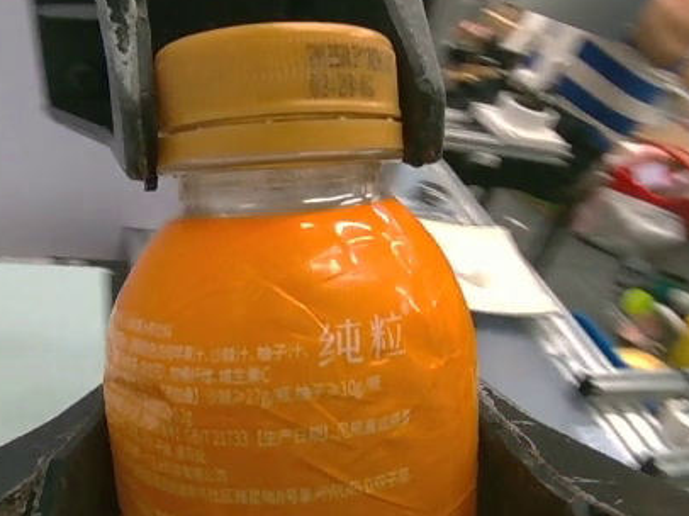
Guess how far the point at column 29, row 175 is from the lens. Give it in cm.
72.7 cm

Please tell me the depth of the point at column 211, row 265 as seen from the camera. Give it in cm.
9.8 cm

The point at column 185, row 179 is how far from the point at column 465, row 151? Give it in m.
1.330 m

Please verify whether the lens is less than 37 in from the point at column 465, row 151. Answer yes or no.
no

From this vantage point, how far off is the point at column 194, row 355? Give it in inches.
3.7 in

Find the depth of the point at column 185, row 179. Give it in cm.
10.6 cm

